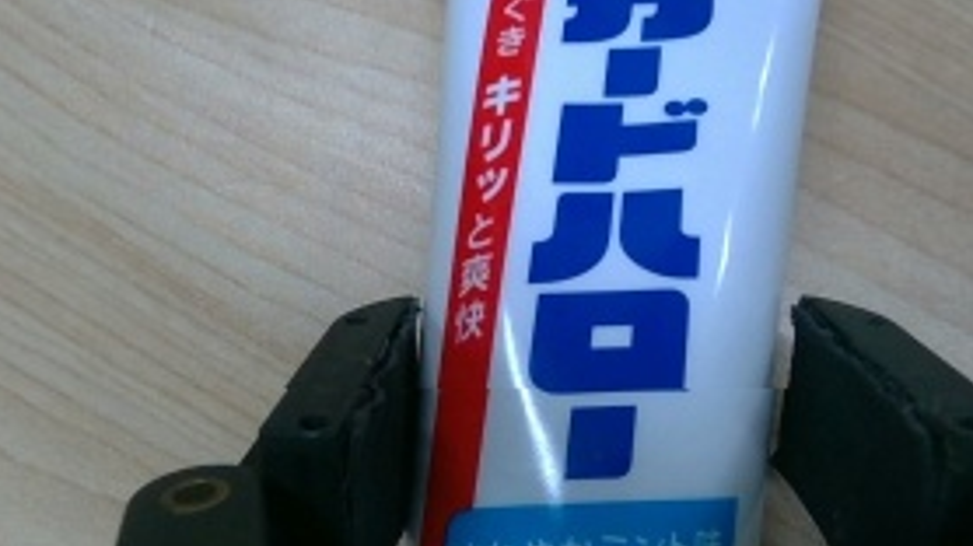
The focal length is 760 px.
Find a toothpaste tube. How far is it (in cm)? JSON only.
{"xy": [607, 288], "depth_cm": 9.3}
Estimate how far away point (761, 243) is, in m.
0.087
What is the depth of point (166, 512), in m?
0.063
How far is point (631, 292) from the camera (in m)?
0.093
